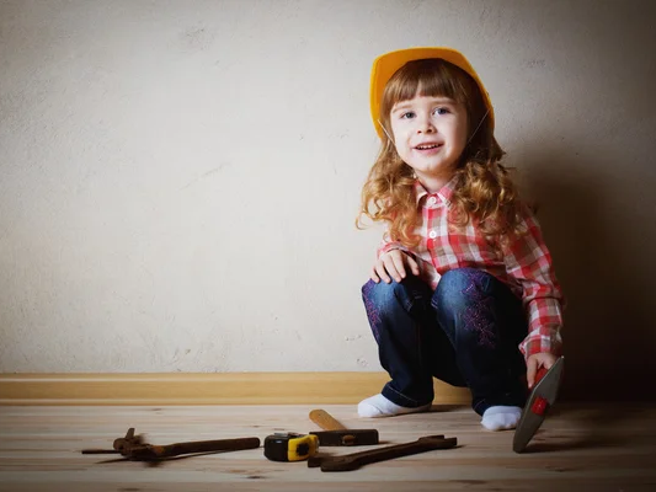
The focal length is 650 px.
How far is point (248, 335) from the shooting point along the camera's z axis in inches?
62.2

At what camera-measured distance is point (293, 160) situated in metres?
1.57

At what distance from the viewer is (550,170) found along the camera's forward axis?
156 cm

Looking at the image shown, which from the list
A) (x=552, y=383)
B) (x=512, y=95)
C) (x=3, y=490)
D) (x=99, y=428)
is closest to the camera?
(x=3, y=490)

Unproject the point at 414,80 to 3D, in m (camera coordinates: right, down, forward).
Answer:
(0.18, -0.35, 1.36)

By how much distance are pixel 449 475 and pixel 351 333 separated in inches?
26.2

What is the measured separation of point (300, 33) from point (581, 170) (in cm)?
75

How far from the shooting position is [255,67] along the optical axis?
5.14 feet

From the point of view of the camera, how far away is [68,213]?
1582 millimetres

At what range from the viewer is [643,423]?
1.26m

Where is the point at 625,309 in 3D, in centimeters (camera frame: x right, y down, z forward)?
(71, 15, 155)

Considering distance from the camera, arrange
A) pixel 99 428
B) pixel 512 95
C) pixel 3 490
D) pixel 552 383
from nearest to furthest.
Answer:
pixel 3 490
pixel 552 383
pixel 99 428
pixel 512 95

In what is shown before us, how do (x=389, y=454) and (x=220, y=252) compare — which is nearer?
(x=389, y=454)

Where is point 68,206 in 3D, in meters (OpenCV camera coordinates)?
(-0.64, -0.10, 1.58)

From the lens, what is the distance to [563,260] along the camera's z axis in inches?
61.4

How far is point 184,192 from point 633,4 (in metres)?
1.16

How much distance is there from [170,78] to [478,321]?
930mm

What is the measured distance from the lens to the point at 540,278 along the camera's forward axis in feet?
4.31

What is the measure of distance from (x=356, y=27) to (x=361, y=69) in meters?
0.10

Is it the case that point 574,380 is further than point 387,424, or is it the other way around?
point 574,380

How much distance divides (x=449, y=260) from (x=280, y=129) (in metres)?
0.53

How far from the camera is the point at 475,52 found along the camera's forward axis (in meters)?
1.54

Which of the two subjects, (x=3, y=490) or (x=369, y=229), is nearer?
(x=3, y=490)
